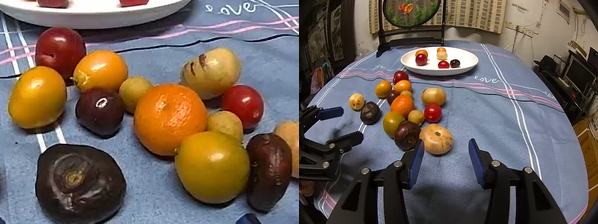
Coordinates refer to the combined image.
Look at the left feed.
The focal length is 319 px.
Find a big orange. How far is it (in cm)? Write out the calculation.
Location: (169, 119)
Edges: (138, 141), (196, 93)
Size in the image = √((196 − 138)² + (141 − 93)²) = 75 px
True size ≈ 4.5 cm
Depth = focal length × true size / size in the image = 319 × 4.5 / 75 = 19.1 cm
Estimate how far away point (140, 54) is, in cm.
27.2
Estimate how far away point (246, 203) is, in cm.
17.1
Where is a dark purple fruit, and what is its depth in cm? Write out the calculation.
Location: (80, 185)
Edges: (35, 183), (126, 191)
Size in the image = √((126 − 35)² + (191 − 183)²) = 91 px
True size ≈ 4.6 cm
Depth = focal length × true size / size in the image = 319 × 4.6 / 91 = 16.1 cm
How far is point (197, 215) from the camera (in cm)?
16.5
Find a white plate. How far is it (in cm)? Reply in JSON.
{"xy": [171, 5], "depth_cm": 27.8}
